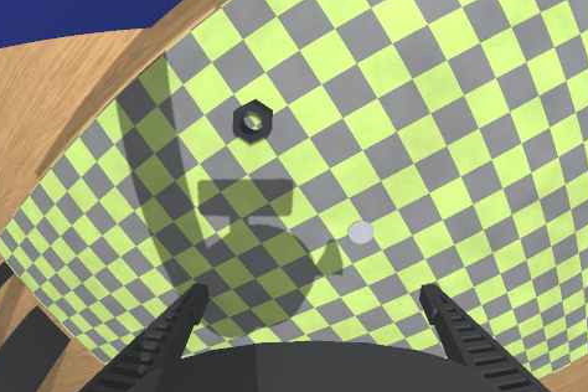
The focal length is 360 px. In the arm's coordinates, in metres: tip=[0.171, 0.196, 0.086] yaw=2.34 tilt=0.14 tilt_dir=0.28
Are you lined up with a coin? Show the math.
Coin: pixel (361, 232)
Where the gripper would land: (328, 152)
Gap right in the image ≈ 0.028 m
Gap up in the image ≈ -0.066 m
Image right, in the arm's axes = (cos(yaw), sin(yaw)) = (cos(2.34), sin(2.34)) = (-0.696, 0.718)
Image up, in the arm's axes = (-sin(yaw), cos(yaw)) = (-0.718, -0.696)
Move = gap right × image right + gap up × image up = 0.028 × (-0.696, 0.718) + (-0.066) × (-0.718, -0.696) = (0.028, 0.066) m
Target = tip + move = (0.171, 0.196) + (0.028, 0.066) = (0.199, 0.262) m
Distance to move = √(0.028² + 0.066²) = 0.072 m
Lined up (within 0.02 m)? 0.072 ≥ 0.02, so no
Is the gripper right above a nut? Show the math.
Nut: pixel (247, 130)
Where the gripper would land: (328, 152)
Gap right in the image ≈ -0.058 m
Gap up in the image ≈ 0.018 m
Image right, in the arm's axes = (cos(yaw), sin(yaw)) = (cos(2.34), sin(2.34)) = (-0.696, 0.718)
Image up, in the arm's axes = (-sin(yaw), cos(yaw)) = (-0.718, -0.696)
Move = gap right × image right + gap up × image up = -0.058 × (-0.696, 0.718) + 0.018 × (-0.718, -0.696) = (0.027, -0.054) m
Target = tip + move = (0.171, 0.196) + (0.027, -0.054) = (0.198, 0.142) m
Distance to move = √(0.027² + (-0.054)²) = 0.060 m
Lined up (within 0.02 m)? 0.060 ≥ 0.02, so no
